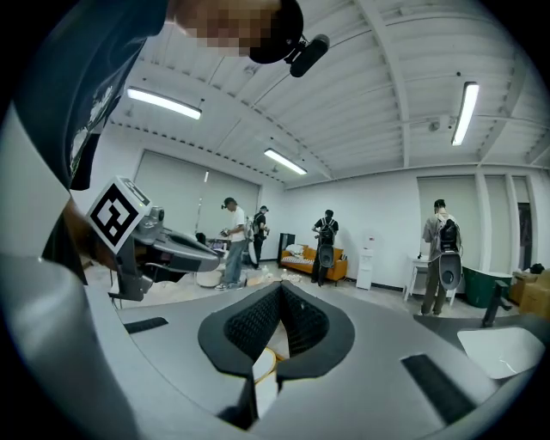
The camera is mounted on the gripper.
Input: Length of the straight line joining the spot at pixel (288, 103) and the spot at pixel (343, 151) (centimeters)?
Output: 153.8 centimeters
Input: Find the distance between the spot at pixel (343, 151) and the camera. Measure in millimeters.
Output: 2413 millimeters
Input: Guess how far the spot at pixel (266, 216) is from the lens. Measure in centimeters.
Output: 428.9 centimeters
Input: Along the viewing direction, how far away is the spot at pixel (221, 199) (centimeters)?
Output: 342.4 centimeters
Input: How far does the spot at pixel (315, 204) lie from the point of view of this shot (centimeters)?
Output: 381.3 centimeters
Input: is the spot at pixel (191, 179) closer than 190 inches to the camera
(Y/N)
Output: Y
